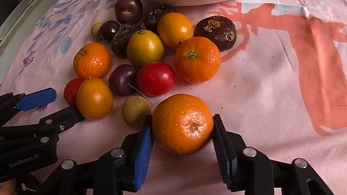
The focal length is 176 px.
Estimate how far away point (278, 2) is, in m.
0.184
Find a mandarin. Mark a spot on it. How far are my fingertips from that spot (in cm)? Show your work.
Where the fingertips would meet: at (186, 123), depth ≈ 12.9 cm
Mandarin: at (182, 123), depth ≈ 9.9 cm
Ahead = object depth - fingertip depth = 9.9 - 12.9 = -3.0 cm
Right of the fingertips ≈ -0.2 cm
Down from the fingertips ≈ -0.9 cm
Straight-line distance = √(ahead² + right² + down²) = √((-3.0)² + (-0.2)² + (-0.9)²) = 3.1 cm
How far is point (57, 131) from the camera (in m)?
0.111
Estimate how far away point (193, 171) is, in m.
0.108
